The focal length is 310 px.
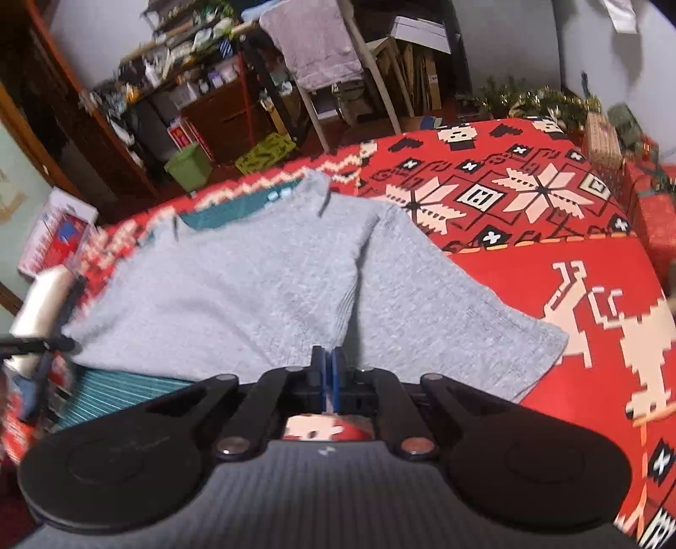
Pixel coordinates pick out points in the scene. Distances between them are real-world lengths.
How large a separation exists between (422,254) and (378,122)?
4.881 feet

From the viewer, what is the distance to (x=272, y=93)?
1.403 m

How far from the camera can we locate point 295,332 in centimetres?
23.8

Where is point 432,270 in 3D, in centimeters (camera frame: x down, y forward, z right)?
(-0.5, 22.4, 8.0)

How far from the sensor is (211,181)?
5.967 ft

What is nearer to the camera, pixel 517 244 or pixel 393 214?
pixel 517 244

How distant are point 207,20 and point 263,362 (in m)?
2.084

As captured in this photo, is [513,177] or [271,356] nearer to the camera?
[271,356]

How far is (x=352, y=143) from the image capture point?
1436mm

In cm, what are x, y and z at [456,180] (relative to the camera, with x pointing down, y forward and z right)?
(-9.6, 28.3, 13.1)

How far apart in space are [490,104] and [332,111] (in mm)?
983

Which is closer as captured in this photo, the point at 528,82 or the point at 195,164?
the point at 528,82

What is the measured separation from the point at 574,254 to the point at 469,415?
0.669 feet

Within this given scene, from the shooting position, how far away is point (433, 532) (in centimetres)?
3.3

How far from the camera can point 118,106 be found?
1.649 meters

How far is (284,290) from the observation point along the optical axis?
270 millimetres

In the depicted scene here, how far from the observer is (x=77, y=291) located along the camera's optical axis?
1.528ft

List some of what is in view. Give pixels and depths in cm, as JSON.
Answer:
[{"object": "red blanket", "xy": [549, 203], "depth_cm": 22.0}]
